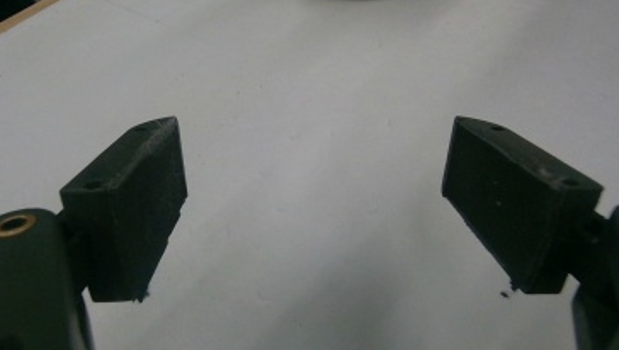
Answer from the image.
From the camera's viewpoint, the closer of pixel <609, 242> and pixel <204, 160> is pixel <609, 242>.
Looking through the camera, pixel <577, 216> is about 7cm away.
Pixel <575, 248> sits 8cm from the camera.
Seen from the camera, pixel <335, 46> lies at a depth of 21cm.
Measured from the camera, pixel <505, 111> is 16cm away.
